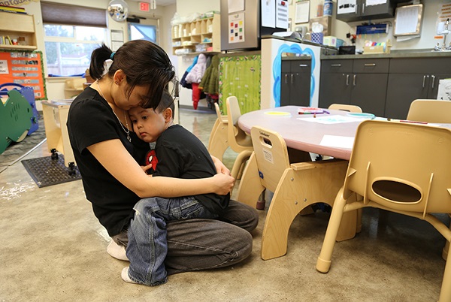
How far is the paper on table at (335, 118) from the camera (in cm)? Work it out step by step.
Edge pixels: (298, 119), (371, 119)
True size: about 41.2 cm
Size in the image = 371 - 298 = 73 px
Focal length: about 330 px
Distance from the camera = focal length * true size / size in the image = 330 * 41.2 / 73 = 186.2 cm
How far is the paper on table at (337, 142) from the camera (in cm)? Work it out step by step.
Edge pixels: (321, 140), (353, 143)
True size: about 13.3 cm
Size in the image = sqrt((353 - 321)^2 + (143 - 140)^2) = 32 px
Distance from the camera = focal length * true size / size in the image = 330 * 13.3 / 32 = 137.2 cm
